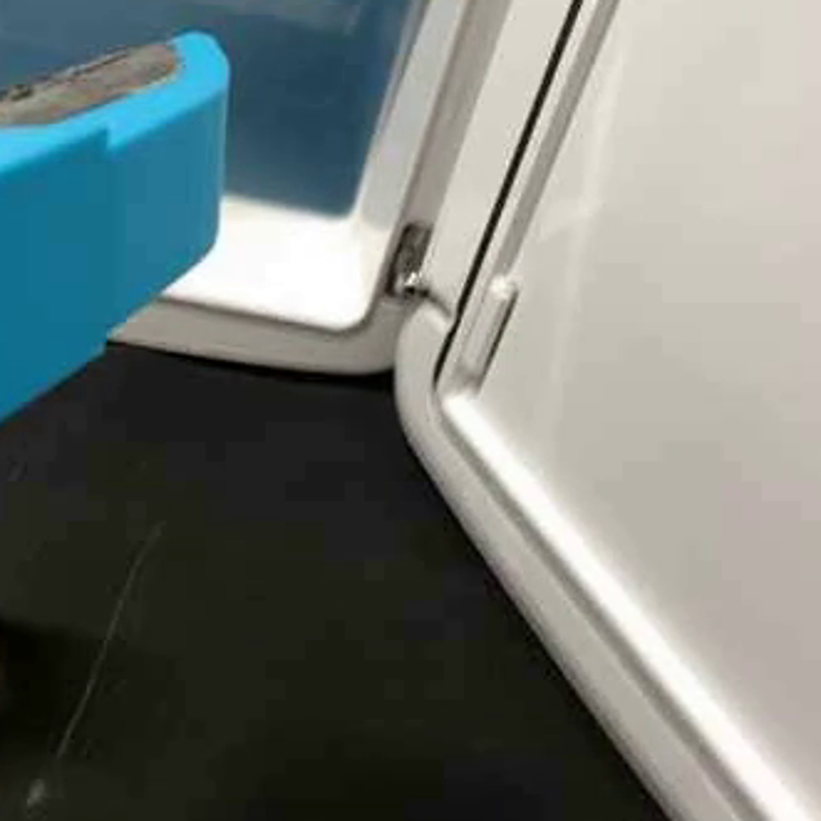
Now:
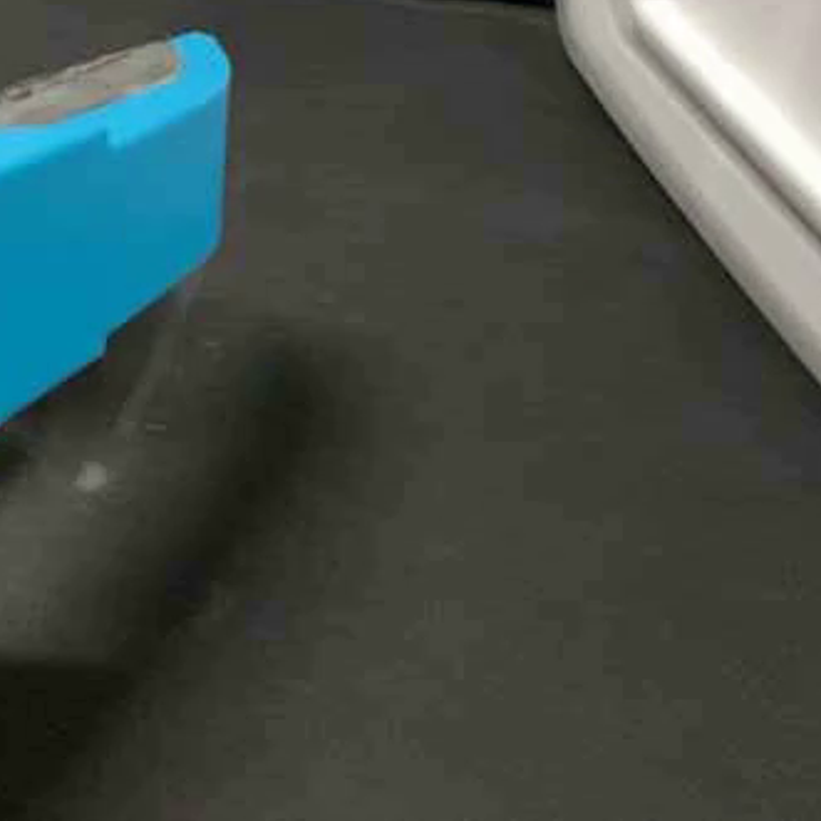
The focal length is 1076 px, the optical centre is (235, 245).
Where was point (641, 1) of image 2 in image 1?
[448, 400]
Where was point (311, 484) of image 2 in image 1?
[201, 798]
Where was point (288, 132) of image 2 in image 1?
[188, 495]
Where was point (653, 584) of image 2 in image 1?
out of view
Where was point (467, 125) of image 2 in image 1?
[326, 489]
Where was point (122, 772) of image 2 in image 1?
out of view
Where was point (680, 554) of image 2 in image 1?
out of view
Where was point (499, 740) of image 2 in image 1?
out of view
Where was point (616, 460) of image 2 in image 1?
[434, 772]
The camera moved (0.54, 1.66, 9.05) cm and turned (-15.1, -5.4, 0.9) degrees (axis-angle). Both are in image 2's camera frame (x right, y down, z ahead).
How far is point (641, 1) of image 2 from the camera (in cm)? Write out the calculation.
Same point in image 1: (448, 400)
Lens distortion: small
Without the rotation = (448, 400) rotated by (15.1, 5.4, -0.9) degrees = (556, 111)
Parallax in y = 111 − 1 = 110 px
Pixels from centre = 111 − 245 = -134 px
Depth = (focal length × move down − pixels from centre × move ahead) / parallax = (1076 × 1.66 − (-134) × 9.05) / 110 = (1786.16 − (-1212.7)) / 110 = 2998.86 / 110 = 27.3 cm
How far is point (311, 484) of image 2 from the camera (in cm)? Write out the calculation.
Same point in image 1: (201, 798)
Lens distortion: small
Without the rotation = (201, 798) rotated by (15.1, 5.4, -0.9) degrees = (307, 476)
Parallax in y = 476 − 484 = -8 px, too small to triangulate
Estimated depth ≈ 21.2 cm
